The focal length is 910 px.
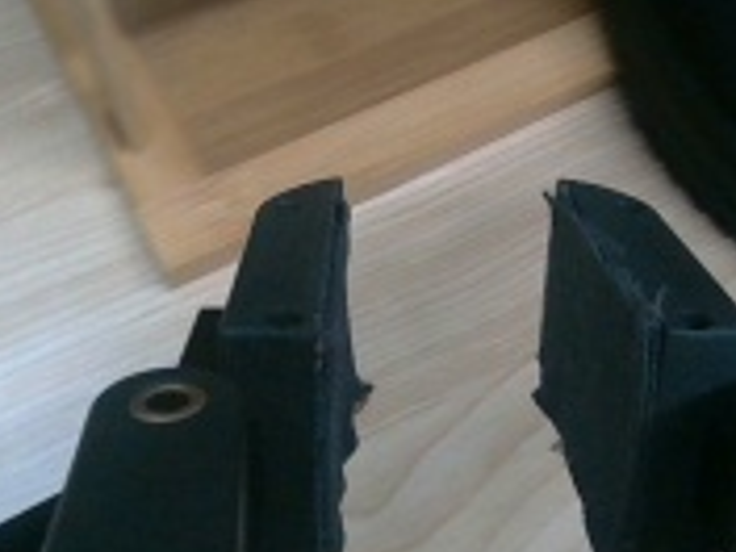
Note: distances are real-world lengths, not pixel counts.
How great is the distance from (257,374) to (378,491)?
0.135 metres

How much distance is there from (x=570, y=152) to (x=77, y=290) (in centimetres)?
13.7

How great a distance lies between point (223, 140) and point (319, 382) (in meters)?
0.174

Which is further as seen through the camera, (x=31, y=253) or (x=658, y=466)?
(x=31, y=253)

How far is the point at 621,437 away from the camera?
0.274 ft

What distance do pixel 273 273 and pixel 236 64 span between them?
18.2 centimetres

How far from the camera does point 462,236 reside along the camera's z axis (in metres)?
0.239

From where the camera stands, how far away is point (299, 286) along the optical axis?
85 mm

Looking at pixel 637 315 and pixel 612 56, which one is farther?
pixel 612 56

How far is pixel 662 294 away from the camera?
0.082 meters

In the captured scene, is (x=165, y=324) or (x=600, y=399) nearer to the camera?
(x=600, y=399)

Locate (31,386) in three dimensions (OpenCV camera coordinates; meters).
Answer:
(-0.080, 0.026, 0.215)

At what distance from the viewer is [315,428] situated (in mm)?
79

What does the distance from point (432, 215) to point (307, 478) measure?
6.52 inches

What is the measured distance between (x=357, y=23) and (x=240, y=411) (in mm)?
211

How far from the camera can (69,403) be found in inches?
8.42

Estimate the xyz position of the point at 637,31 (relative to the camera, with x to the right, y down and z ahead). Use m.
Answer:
(0.073, -0.066, 0.243)

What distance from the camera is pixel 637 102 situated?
25.5 cm

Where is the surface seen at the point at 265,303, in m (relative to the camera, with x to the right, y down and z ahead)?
(-0.009, 0.002, 0.083)

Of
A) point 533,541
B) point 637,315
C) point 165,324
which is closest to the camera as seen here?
point 637,315

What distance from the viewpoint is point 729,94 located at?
221 millimetres

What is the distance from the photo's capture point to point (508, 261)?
0.235 m

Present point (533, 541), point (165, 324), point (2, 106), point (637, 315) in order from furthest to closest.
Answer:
point (2, 106) → point (165, 324) → point (533, 541) → point (637, 315)
